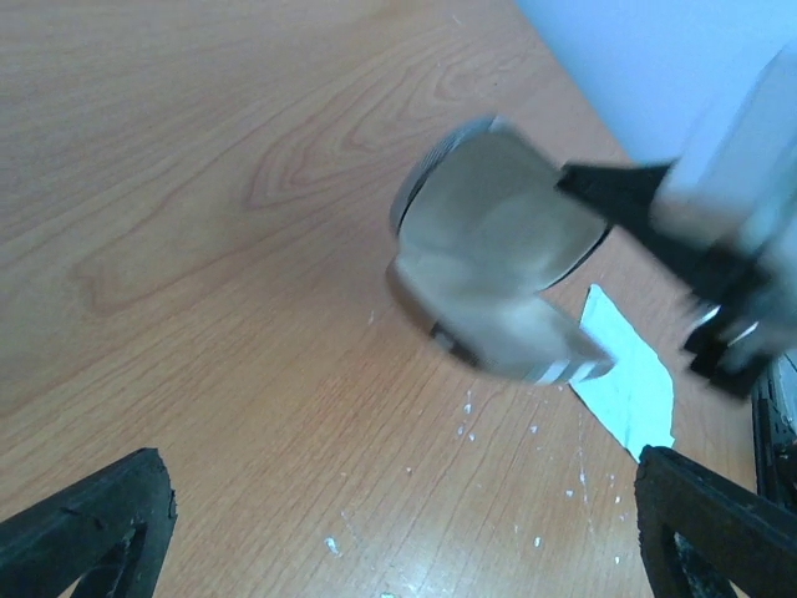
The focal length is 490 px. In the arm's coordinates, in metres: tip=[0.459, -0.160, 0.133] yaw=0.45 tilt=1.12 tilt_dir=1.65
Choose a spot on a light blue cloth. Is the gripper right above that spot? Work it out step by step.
Light blue cloth: at (629, 399)
Spot straight below the gripper: (206, 537)
Error right in the picture ≈ 0.332 m
Error up in the picture ≈ 0.128 m
Picture right, in the arm's axes = (cos(yaw), sin(yaw)) = (cos(0.45), sin(0.45)) = (0.900, 0.435)
Picture up, in the arm's axes = (-sin(yaw), cos(yaw)) = (-0.435, 0.900)
Move = error right × picture right + error up × picture up = 0.332 × (0.900, 0.435) + 0.128 × (-0.435, 0.900) = (0.243, 0.260) m
Goal = tip + move = (0.459, -0.160) + (0.243, 0.260) = (0.702, 0.100) m
Length of the move = √(0.243² + 0.260²) = 0.356 m
Lined up (within 0.02 m)? 0.356 ≥ 0.02, so no
